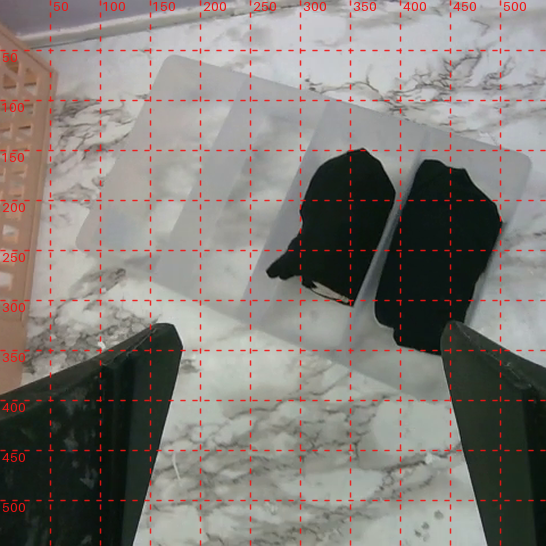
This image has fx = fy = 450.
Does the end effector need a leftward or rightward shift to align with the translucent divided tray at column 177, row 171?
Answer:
left
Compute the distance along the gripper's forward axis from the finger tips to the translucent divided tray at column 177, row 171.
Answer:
around 24.5 centimeters
